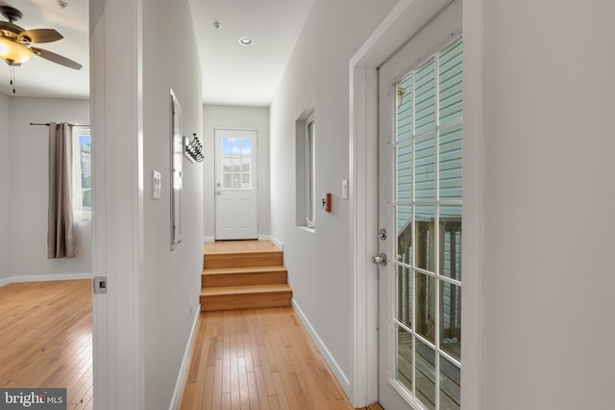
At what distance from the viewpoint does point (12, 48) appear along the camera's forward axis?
2.70 metres

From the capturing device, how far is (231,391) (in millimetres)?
2156

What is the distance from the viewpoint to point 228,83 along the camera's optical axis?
15.6 feet

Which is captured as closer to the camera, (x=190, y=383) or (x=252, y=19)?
(x=190, y=383)

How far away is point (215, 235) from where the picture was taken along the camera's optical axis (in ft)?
19.5

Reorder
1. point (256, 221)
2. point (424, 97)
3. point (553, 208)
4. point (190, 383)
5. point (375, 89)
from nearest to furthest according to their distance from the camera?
point (553, 208) → point (424, 97) → point (375, 89) → point (190, 383) → point (256, 221)

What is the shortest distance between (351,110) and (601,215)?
143 centimetres

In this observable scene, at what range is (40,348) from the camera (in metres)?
2.83

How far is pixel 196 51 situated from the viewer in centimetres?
345

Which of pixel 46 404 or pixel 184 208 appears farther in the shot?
pixel 184 208

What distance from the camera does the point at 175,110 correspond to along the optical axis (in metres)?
2.18

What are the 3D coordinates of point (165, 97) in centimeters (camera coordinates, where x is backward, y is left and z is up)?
(-185, 81, 61)

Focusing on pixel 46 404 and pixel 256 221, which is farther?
pixel 256 221

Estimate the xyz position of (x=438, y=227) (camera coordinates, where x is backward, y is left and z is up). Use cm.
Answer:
(-137, -55, -10)

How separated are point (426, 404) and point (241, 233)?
4.90m

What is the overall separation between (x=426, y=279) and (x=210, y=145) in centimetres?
513

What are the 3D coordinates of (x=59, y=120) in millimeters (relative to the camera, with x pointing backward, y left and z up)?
(-5125, 3923, 1328)

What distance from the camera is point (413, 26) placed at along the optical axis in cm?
142

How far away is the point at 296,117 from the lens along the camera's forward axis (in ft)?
12.3

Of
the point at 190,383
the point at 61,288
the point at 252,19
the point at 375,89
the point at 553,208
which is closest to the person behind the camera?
the point at 553,208

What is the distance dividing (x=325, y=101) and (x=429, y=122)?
4.17 ft

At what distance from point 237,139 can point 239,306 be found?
3.28 meters

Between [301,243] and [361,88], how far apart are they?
78.0 inches
